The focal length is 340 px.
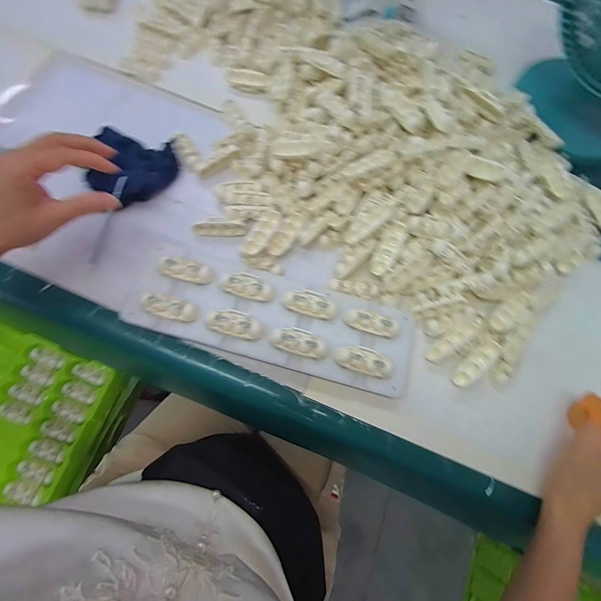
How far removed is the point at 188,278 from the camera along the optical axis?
0.388m

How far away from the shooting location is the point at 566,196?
1.493 ft

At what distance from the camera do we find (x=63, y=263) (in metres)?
0.399

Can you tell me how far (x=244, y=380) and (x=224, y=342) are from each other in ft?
0.159

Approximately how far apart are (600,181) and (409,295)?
1.333 ft

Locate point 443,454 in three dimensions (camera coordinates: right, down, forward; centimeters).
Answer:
(15.3, 16.5, 36.6)

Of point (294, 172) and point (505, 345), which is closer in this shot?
point (505, 345)

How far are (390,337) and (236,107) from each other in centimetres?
38.6

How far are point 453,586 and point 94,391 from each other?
1.171 meters

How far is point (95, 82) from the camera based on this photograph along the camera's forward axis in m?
0.494

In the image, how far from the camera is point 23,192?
294 mm

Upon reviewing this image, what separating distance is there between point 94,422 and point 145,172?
395 millimetres

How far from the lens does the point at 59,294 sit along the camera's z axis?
1.296 feet

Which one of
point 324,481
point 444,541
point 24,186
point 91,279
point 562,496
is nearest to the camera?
point 24,186

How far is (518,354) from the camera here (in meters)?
0.393

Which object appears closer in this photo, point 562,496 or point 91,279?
point 562,496

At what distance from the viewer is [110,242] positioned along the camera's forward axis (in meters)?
0.417

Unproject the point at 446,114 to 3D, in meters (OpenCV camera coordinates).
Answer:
(0.179, -0.228, 0.419)

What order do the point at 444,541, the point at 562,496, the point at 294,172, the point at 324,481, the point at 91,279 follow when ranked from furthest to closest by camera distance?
1. the point at 444,541
2. the point at 324,481
3. the point at 294,172
4. the point at 91,279
5. the point at 562,496

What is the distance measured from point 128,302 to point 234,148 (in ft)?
0.778

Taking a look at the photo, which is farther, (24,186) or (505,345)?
(505,345)

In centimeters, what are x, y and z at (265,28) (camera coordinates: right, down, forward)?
(-5.5, -43.0, 54.0)

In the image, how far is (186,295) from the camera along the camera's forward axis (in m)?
0.383
